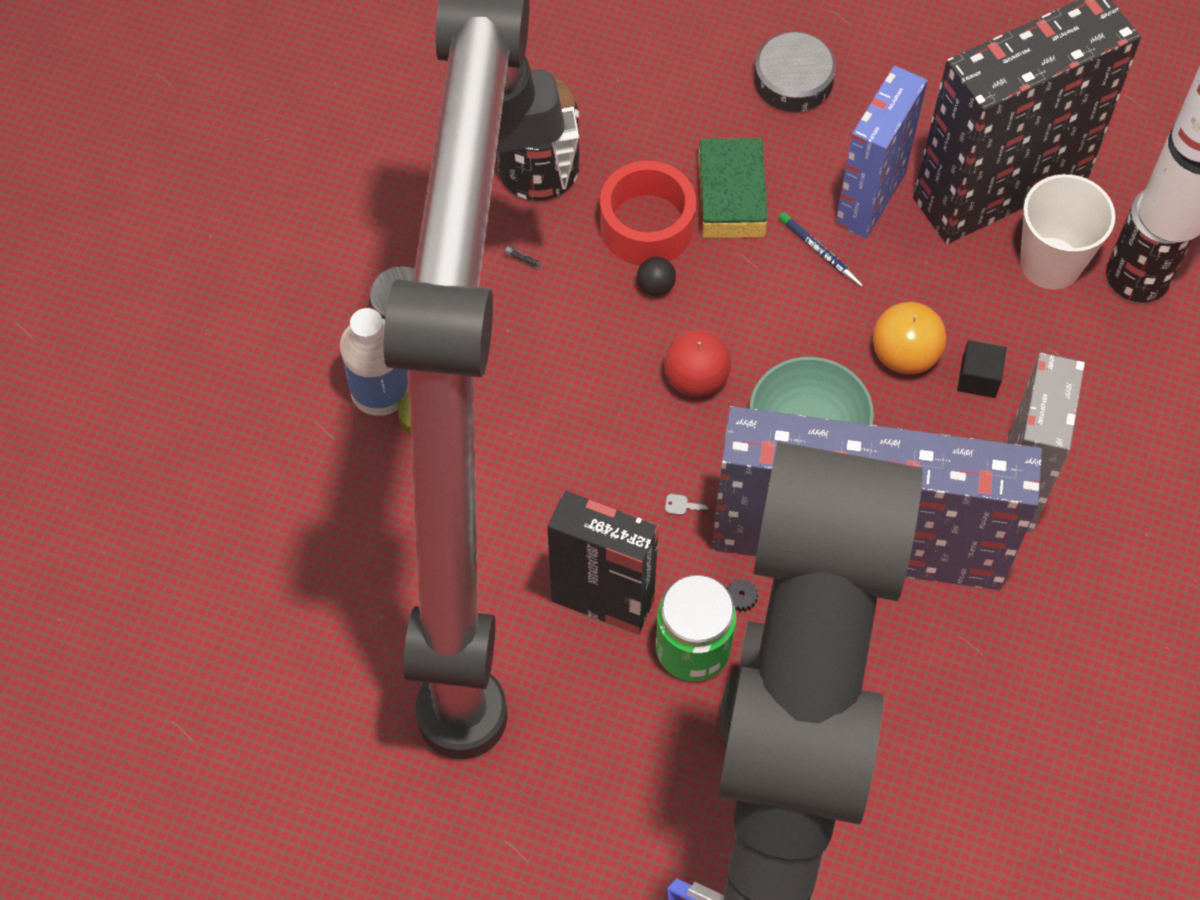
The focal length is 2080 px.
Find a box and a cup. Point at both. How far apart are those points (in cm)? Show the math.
Box: at (1022, 114), depth ≈ 196.8 cm
Cup: at (1063, 224), depth ≈ 211.1 cm
Offset across the image ≈ 11.3 cm
Depth offset = 211.1 - 196.8 = 14.3 cm
Straight-line distance = √(offset across the image² + depth offset²) = √(11.3² + 14.3²) = 18.2 cm
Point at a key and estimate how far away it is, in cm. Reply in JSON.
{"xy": [681, 505], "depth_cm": 199.7}
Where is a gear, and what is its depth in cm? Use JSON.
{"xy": [745, 591], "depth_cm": 195.0}
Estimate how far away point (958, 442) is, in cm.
181.6
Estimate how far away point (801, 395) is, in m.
2.048
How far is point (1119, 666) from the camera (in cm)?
192.8
